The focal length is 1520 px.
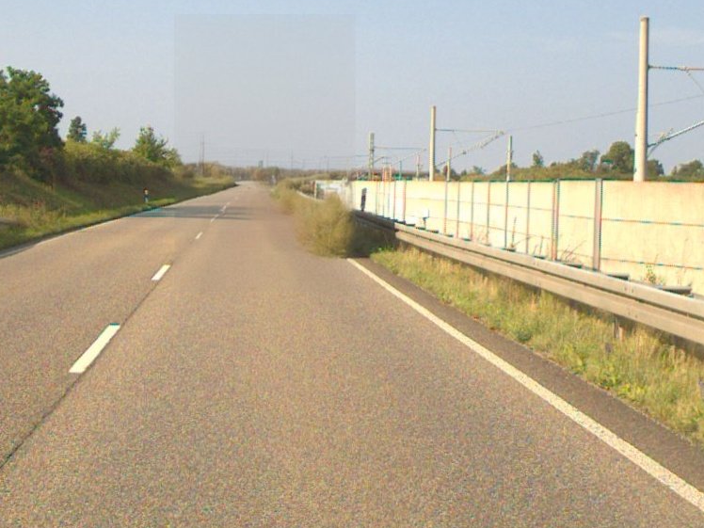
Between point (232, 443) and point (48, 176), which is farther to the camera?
point (48, 176)

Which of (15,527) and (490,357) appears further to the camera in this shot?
(490,357)

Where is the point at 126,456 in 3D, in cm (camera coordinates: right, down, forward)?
(-127, 104, 861)

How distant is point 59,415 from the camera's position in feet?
33.3

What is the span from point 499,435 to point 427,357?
4251mm

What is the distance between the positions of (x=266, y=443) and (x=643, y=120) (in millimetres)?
36234

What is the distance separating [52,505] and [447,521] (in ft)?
6.13

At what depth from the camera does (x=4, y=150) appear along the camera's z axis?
6777cm

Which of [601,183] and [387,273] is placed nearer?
[387,273]

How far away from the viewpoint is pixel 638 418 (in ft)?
33.6

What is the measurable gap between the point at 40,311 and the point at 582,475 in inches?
452

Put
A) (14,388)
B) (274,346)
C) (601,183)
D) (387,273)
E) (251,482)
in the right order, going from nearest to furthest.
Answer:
1. (251,482)
2. (14,388)
3. (274,346)
4. (387,273)
5. (601,183)

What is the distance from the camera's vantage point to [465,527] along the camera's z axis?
6971 millimetres

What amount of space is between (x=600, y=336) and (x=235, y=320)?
4930 millimetres

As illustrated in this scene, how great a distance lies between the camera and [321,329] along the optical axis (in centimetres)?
1631

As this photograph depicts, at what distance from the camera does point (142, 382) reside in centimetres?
1185

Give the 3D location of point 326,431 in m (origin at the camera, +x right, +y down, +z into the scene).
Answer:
(-0.17, 1.00, 9.63)

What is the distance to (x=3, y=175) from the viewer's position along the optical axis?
69397mm

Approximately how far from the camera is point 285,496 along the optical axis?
7589mm

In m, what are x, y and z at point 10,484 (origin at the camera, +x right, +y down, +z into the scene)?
(-1.75, 1.08, 7.82)

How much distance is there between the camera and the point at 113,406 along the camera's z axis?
1056 centimetres

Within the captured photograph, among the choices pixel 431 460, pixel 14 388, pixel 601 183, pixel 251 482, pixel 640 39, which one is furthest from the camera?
pixel 640 39

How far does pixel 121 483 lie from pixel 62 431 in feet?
5.64
